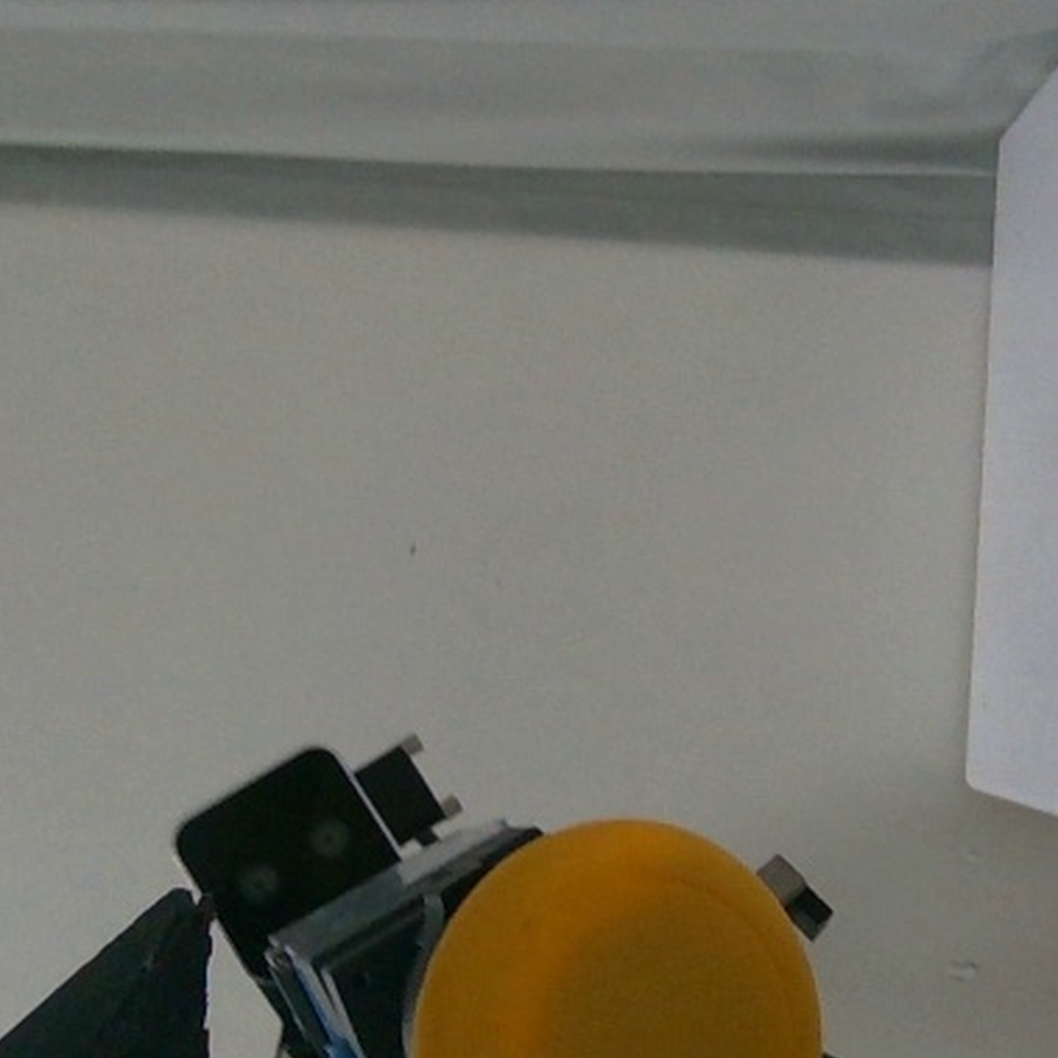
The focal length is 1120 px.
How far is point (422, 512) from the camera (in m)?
0.84
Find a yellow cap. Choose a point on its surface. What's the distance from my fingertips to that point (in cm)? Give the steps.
Where the fingertips would meet: at (614, 894), depth ≈ 10.0 cm
Yellow cap: at (621, 1020), depth ≈ 9.0 cm
Ahead = object depth - fingertip depth = 9.0 - 10.0 = -1.0 cm
Right of the fingertips ≈ 0.0 cm
Down from the fingertips ≈ 0.8 cm
Distance = √(ahead² + right² + down²) = √((-1.0)² + 0.0² + 0.8²) = 1.3 cm
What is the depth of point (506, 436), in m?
0.84
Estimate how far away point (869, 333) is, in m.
0.83
